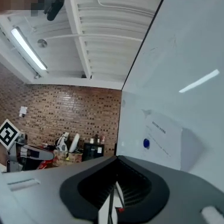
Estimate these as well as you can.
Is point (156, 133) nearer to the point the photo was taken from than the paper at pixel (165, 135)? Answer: no
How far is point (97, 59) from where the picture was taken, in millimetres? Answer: 1874 mm
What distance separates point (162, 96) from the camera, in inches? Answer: 8.8 in
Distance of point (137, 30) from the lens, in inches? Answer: 44.5 in
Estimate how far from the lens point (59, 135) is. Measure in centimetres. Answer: 189.2 cm
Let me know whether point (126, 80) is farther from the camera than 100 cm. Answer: no
